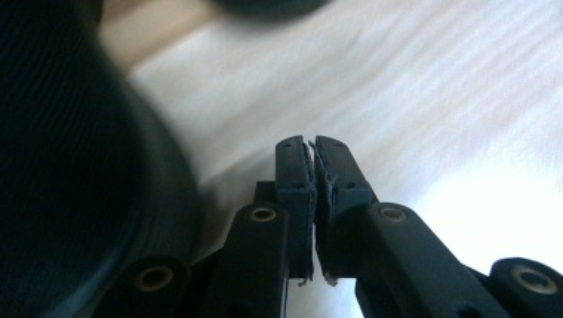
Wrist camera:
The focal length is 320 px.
Let me check the distance from point 526,135 to point 162,150.
a: 7.9 centimeters
b: 16.1 centimeters
c: 3.9 centimeters
Answer:
b
What distance is point 557,102 from the camera at?
a: 32.0 centimeters
b: 14.6 centimeters
Answer:
b
how far away is point 464,82 from the camera in this shot
a: 9.0 centimeters
b: 24.7 centimeters
c: 15.0 centimeters
d: 40.9 centimeters
Answer:
c
In this picture, how far from the camera is point 221,169?
a: 13.9 centimeters
b: 7.9 centimeters
Answer:
a
